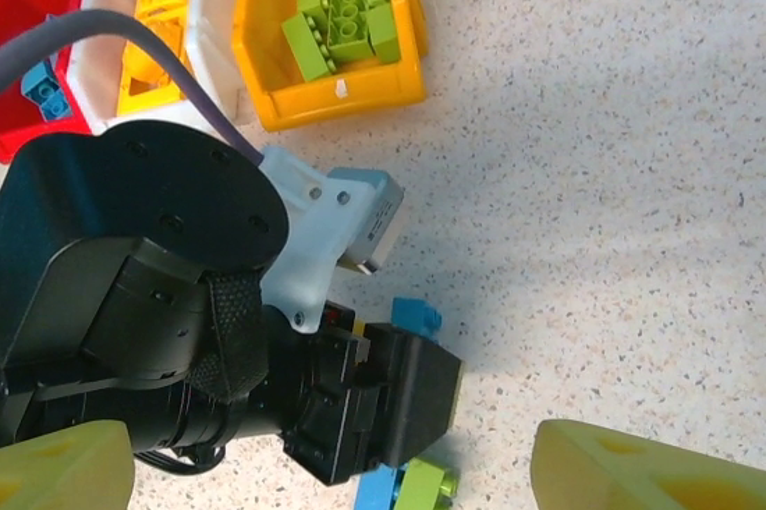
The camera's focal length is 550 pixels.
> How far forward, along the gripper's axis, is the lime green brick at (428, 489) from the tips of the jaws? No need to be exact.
13 centimetres
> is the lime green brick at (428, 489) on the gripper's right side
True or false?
true
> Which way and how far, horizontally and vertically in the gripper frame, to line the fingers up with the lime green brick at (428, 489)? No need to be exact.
right 5 centimetres; down 17 centimetres
